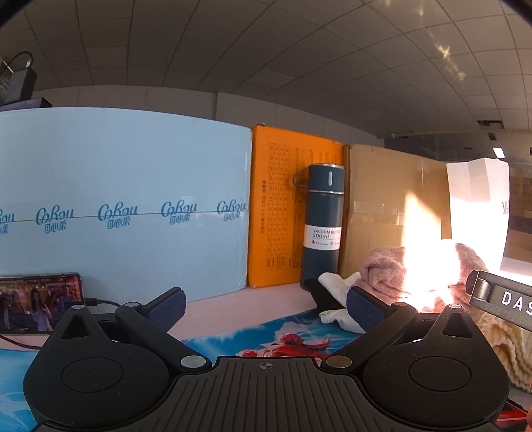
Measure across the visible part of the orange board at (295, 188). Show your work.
True size ≈ 27.6 cm
Endpoints: (291, 282), (298, 132)
Size in pixels = √((298 − 291)² + (282 − 132)²) = 150 px
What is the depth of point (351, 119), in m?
4.492
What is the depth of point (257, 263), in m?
0.420
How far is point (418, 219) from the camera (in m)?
0.482
